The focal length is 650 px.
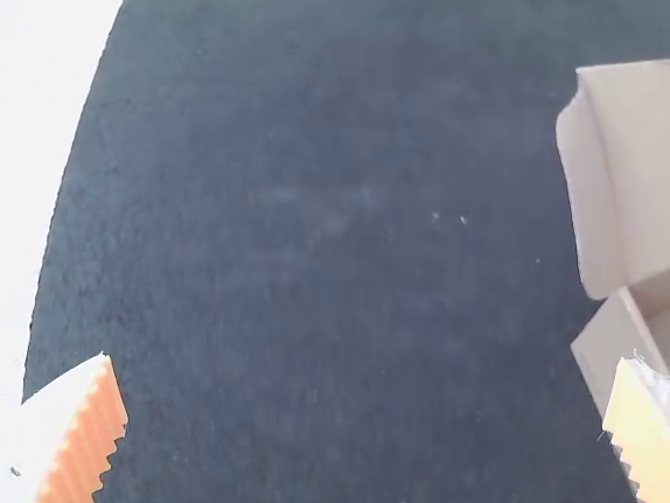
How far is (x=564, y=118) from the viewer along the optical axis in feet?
0.877

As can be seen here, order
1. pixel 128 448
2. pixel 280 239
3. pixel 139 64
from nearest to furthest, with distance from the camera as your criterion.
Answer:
pixel 128 448 → pixel 280 239 → pixel 139 64

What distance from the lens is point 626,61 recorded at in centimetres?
55.9

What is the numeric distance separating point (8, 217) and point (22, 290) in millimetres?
74

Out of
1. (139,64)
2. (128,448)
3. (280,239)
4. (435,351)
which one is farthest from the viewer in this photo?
(139,64)

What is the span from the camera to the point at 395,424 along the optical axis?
0.374 m

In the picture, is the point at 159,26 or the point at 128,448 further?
the point at 159,26

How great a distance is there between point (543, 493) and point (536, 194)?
0.735 ft

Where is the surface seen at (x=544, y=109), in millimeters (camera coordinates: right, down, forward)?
(177, -123, 513)

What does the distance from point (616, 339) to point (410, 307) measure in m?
0.136

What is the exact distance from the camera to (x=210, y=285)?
419 millimetres

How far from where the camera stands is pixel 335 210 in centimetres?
45.2

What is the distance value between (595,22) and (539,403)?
0.423 m

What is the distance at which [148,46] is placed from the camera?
54.7cm

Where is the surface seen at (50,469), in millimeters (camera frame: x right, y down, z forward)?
(-49, 37, 93)

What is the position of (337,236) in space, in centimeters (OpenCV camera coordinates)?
(0.2, -1.0, 44.1)

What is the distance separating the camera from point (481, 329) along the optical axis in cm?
40.7

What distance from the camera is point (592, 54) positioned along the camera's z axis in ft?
1.836

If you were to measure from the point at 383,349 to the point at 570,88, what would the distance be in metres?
0.306

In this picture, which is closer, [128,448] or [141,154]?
[128,448]

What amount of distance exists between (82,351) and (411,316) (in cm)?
21.9

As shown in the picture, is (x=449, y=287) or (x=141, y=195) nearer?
(x=449, y=287)

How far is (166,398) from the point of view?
377 mm
